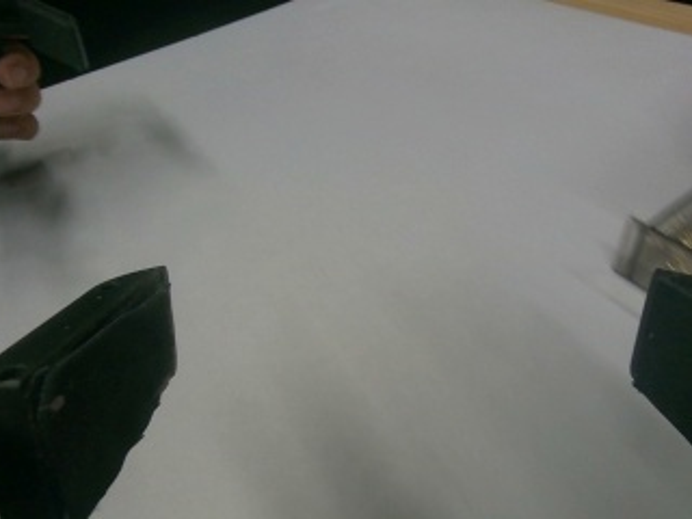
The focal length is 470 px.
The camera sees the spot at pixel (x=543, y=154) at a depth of 25cm.
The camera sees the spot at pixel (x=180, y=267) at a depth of 24cm.
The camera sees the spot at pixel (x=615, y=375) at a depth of 16cm.
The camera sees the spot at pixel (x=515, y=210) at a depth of 23cm.
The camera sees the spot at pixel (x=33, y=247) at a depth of 27cm.
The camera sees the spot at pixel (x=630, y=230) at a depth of 18cm.
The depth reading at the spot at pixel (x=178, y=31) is 51cm.
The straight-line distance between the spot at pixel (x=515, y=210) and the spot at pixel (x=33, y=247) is 27cm.
